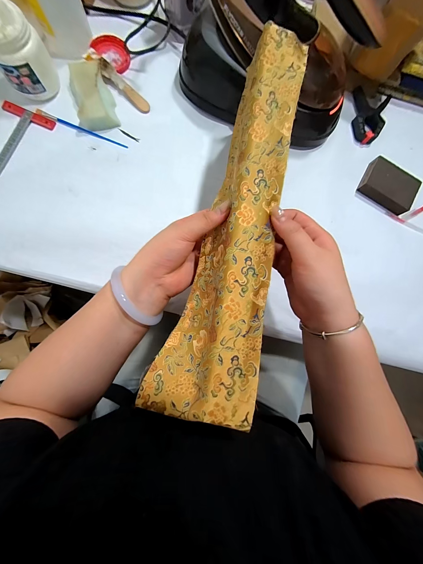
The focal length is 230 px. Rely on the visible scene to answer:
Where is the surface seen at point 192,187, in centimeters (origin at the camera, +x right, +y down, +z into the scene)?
(-3.4, -17.0, 41.1)

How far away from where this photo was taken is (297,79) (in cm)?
26.0

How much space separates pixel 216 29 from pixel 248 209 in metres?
0.326

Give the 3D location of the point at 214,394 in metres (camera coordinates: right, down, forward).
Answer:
(0.003, 0.103, 0.208)

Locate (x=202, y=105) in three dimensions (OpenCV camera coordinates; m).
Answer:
(-0.017, -0.333, 0.427)

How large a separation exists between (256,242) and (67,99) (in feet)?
1.453

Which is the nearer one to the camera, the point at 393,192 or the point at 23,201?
the point at 23,201

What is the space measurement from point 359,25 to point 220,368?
48.8 cm

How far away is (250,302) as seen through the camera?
0.224 m

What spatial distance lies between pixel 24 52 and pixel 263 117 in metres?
0.369

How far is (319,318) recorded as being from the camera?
0.240 meters

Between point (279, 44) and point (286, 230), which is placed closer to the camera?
point (286, 230)

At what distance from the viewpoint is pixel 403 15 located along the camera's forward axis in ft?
1.134

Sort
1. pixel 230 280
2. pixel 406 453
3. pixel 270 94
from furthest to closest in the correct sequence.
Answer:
pixel 406 453, pixel 270 94, pixel 230 280

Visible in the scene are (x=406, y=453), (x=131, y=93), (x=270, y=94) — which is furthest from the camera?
(x=131, y=93)

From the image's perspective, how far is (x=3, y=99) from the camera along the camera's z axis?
38.8 cm

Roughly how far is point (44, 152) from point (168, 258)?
12.81 inches

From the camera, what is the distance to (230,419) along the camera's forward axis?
0.209 metres

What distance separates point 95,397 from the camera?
0.966 feet

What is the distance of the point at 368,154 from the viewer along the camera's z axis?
0.457 m

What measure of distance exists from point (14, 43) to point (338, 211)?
576 mm

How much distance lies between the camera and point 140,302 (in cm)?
27.0

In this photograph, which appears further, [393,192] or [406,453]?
[393,192]
